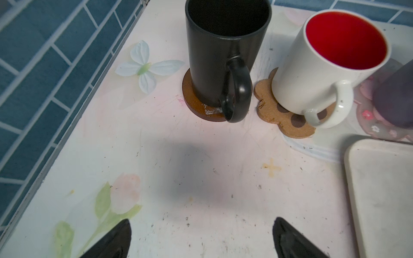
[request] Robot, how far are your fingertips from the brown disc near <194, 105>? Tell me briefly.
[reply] The fingertips are 6.1 in from the brown disc near <194, 105>.
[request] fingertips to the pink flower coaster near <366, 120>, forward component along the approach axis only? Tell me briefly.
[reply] Roughly 5.5 in ahead of the tips.
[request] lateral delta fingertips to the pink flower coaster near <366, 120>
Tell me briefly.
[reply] 9.7 in to the right.
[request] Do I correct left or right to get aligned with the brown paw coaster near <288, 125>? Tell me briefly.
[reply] For the brown paw coaster near <288, 125>, it's right.
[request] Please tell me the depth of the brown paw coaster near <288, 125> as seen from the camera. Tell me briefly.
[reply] 8.1 in.
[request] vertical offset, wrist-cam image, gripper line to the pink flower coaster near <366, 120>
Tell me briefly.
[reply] Nudge it 0.6 in up.
